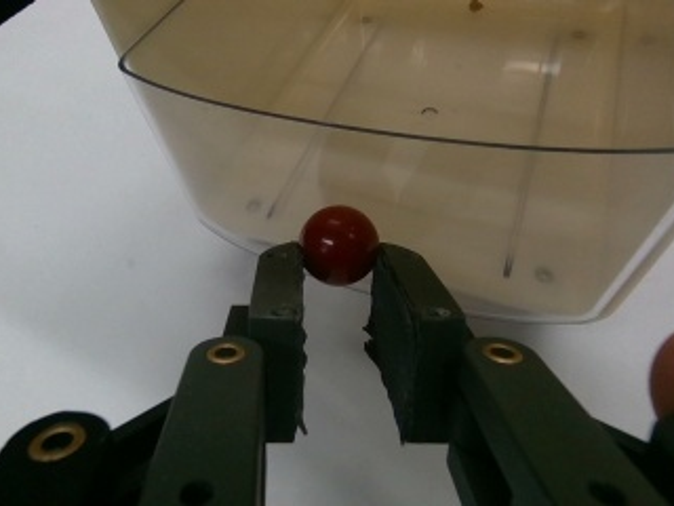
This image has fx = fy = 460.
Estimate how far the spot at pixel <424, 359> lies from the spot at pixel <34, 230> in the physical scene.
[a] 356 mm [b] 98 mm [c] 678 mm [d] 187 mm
[d] 187 mm
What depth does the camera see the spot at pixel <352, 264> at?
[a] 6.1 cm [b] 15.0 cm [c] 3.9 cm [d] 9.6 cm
[d] 9.6 cm
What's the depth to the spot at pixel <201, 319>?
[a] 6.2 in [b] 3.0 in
[a] 6.2 in
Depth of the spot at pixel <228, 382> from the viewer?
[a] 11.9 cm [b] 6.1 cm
[b] 6.1 cm
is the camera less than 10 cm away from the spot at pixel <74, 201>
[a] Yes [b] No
[b] No
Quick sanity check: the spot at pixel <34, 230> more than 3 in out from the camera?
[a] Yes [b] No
[a] Yes
